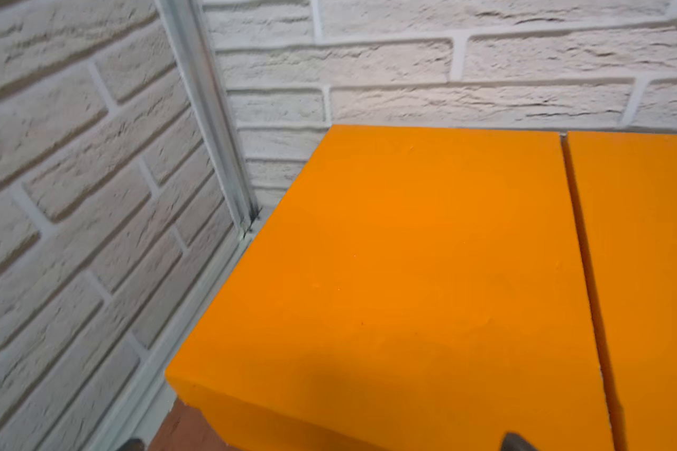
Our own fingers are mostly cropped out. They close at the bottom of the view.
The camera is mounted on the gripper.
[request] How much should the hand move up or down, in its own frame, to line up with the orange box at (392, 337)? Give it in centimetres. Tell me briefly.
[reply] Go 5.9cm down.
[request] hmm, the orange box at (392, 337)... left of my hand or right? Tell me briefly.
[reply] Going by the photo, right.
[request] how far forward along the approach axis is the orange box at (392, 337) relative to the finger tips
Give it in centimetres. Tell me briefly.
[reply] 10.9cm more.
